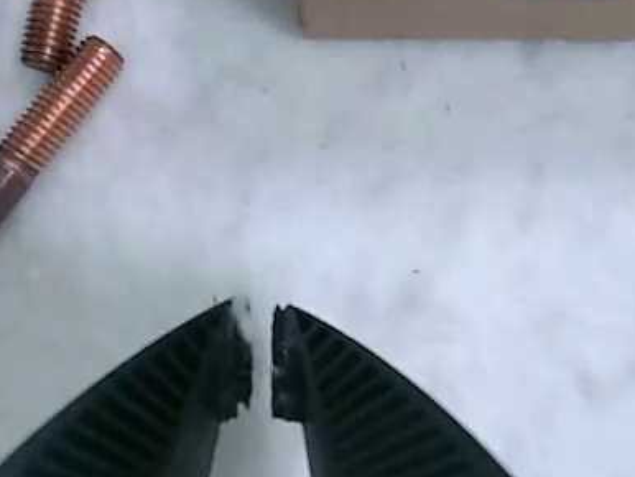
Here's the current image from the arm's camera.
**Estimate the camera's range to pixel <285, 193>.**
Pixel <285, 193> is at a depth of 17.3 centimeters.

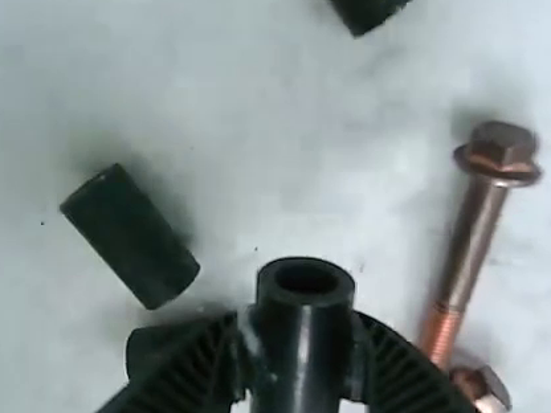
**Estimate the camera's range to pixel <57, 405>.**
Pixel <57, 405> is at a depth of 18.6 centimeters.

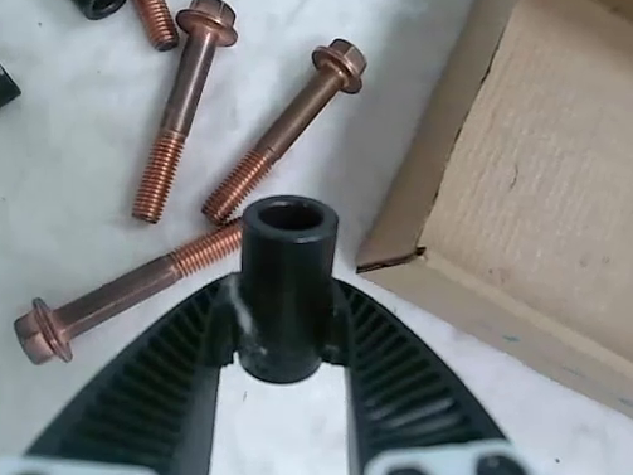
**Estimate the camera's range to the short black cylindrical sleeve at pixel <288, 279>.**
The short black cylindrical sleeve at pixel <288, 279> is at a depth of 11.8 centimeters.

